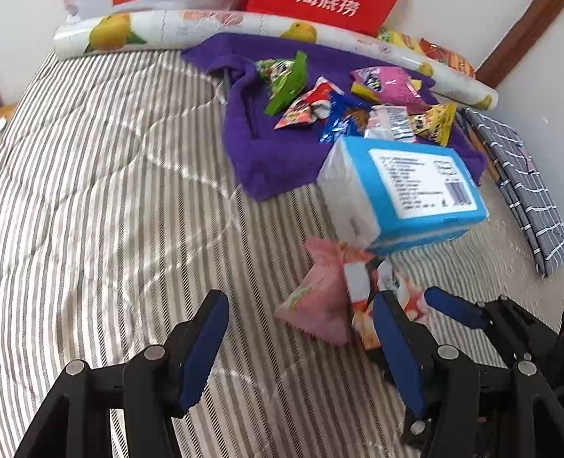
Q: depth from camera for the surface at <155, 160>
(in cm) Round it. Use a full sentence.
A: In this image, the depth of the surface at <155, 160> is roughly 23 cm.
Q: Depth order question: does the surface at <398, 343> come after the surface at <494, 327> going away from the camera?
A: No.
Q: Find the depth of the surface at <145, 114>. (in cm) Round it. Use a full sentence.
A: The surface at <145, 114> has a depth from the camera of 25 cm.
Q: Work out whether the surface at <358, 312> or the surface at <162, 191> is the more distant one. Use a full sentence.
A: Comparing the surface at <358, 312> with the surface at <162, 191>, the object at greater depth is the surface at <162, 191>.
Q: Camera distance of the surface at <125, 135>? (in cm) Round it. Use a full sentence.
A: The distance from the camera to the surface at <125, 135> comes out to 23 cm.
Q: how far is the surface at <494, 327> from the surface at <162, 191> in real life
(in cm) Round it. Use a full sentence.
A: The Euclidean distance from the surface at <162, 191> to the surface at <494, 327> measures 28 cm.
